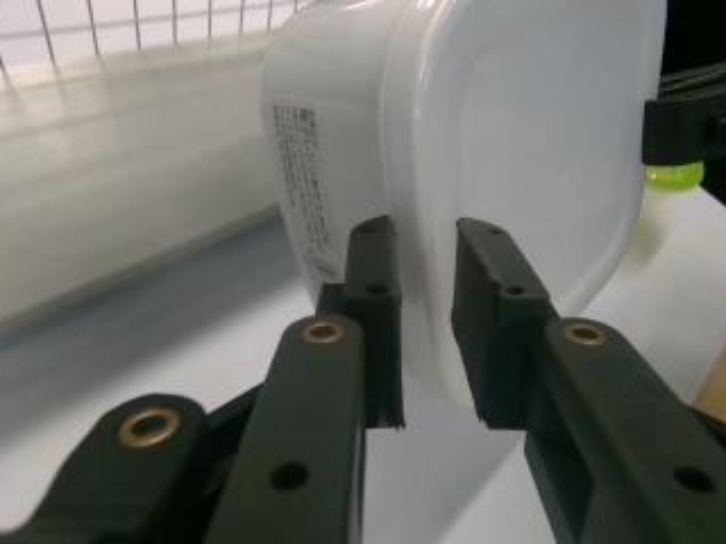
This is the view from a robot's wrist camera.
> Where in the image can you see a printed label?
column 302, row 159
